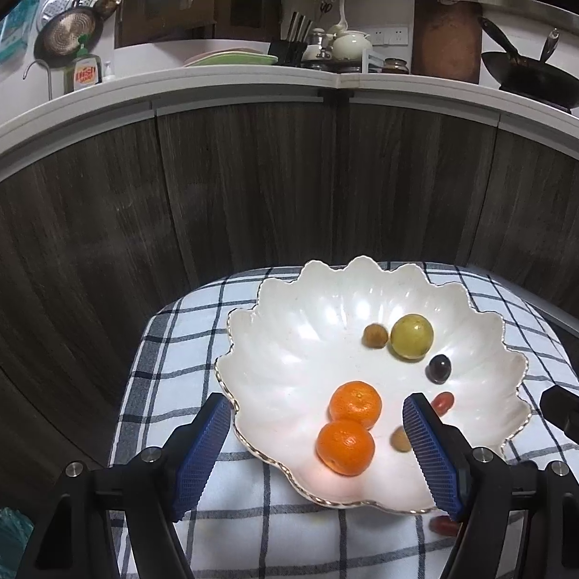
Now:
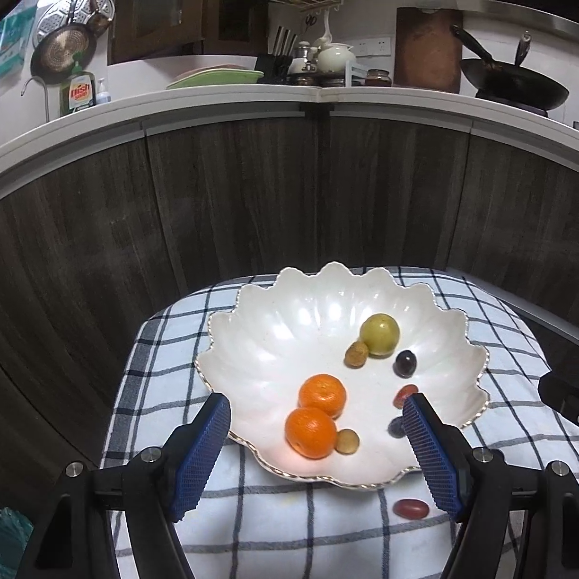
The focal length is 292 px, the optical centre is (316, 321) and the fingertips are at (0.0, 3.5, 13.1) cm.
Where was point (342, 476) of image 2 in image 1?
[380, 496]
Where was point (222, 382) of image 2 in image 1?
[243, 389]
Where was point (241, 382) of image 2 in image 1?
[264, 388]
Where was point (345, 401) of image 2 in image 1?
[380, 412]
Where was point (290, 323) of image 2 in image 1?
[315, 322]
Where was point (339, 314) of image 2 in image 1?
[367, 312]
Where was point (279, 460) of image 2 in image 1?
[310, 478]
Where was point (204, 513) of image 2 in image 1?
[226, 535]
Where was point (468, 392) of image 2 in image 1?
[507, 402]
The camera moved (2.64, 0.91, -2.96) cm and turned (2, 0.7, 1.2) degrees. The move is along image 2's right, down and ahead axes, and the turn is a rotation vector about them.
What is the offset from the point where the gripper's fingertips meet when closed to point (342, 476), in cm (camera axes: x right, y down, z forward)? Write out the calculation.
Match in image 1: (380, 496)
Lens distortion: too large to triangulate
Depth by eye ≈ 20.8 cm
Right of the camera ≈ 2.1 cm
Down from the camera ≈ 12.3 cm
Offset = (right, down, depth) - fingertips = (2.1, 12.3, 20.8) - (0.0, 3.5, 13.1) = (2.1, 8.8, 7.7) cm
Would closing now pinch that exact spot? no
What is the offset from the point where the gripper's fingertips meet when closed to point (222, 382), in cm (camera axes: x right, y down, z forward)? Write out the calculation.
Match in image 1: (243, 389)
Lens distortion: small
Corrected for the turn = (243, 389) rotated by (-2, -0.7, -1.2) degrees = (240, 402)
Parallax in y = 402 - 382 = 20 px
Pixels from centre = 402 - 321 = 81 px
Depth = (focal length * move down - pixels from centre * move ahead) / parallax = (292 * 0.91 - 81 * (-2.96)) / 20 = (265.72 - (-239.76)) / 20 = 505.48 / 20 = 25.3 cm
Right of the camera ≈ -8.6 cm
Down from the camera ≈ 5.6 cm
Offset = (right, down, depth) - fingertips = (-8.6, 5.6, 25.3) - (0.0, 3.5, 13.1) = (-8.6, 2.1, 12.2) cm
Would closing now pinch that exact spot? no
